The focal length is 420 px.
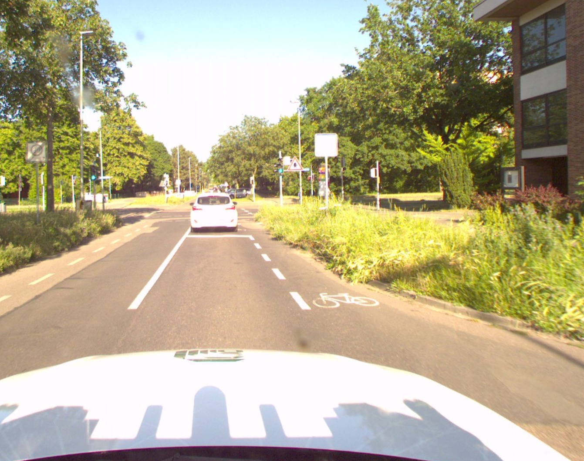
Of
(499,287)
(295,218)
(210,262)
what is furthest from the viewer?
(295,218)

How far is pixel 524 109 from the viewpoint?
23.3 m

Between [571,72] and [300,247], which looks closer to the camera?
[300,247]

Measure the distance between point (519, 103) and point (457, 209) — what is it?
602 cm

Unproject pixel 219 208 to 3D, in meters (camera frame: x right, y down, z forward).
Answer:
(-2.65, -0.76, 14.83)

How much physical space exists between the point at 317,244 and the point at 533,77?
17.5 metres

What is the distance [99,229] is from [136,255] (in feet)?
16.3

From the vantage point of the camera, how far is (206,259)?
9.53 metres

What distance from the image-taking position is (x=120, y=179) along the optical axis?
72.5 m

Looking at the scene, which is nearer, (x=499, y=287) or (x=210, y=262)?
(x=499, y=287)

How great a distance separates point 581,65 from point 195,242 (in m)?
15.3

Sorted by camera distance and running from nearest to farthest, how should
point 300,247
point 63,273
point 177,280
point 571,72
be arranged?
point 177,280 → point 63,273 → point 300,247 → point 571,72

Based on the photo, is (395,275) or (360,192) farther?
(360,192)

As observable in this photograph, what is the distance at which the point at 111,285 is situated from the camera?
6729 mm

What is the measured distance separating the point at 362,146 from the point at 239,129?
15.9 meters

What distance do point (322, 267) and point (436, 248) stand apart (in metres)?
2.57

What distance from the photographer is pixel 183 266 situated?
8.68 meters

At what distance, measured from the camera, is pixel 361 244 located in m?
8.42

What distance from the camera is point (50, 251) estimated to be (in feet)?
33.4

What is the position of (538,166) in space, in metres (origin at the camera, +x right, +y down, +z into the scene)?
(11.71, -3.24, 23.71)

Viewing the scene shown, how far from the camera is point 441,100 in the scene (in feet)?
85.7

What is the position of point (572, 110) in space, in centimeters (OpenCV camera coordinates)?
(1004, -451, 1790)

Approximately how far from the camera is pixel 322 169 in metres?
53.8
